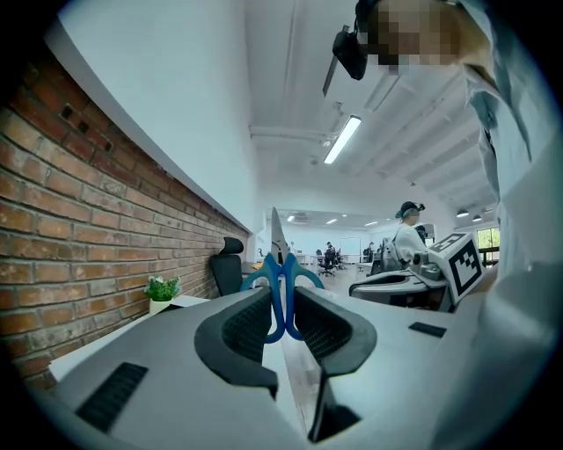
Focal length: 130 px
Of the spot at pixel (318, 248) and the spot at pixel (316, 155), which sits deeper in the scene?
spot at pixel (318, 248)
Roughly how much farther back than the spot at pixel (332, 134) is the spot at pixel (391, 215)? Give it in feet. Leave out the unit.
5.6
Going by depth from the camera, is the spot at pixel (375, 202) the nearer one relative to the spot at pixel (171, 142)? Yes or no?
No
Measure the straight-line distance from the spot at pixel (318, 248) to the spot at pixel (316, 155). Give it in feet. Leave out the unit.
11.5
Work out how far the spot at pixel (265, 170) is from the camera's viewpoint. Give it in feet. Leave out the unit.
11.1
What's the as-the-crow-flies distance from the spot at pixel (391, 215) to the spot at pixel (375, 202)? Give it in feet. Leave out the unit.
2.5
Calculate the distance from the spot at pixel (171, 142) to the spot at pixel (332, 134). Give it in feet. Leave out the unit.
7.0
